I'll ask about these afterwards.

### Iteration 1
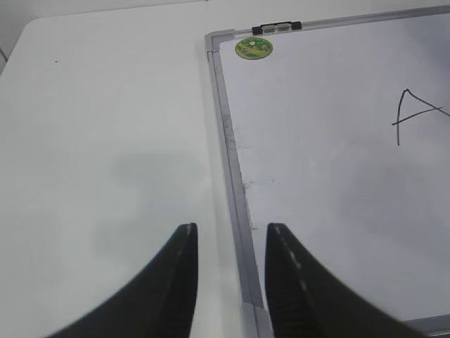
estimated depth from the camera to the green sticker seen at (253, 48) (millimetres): 514

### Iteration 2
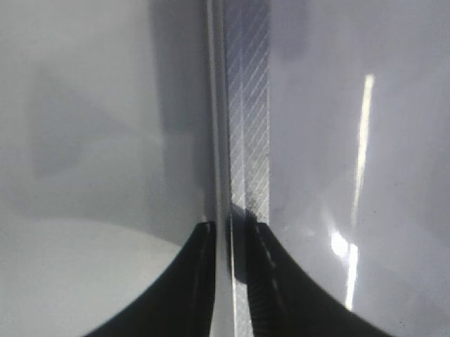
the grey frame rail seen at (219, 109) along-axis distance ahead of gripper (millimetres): 15
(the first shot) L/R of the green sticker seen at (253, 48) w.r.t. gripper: right
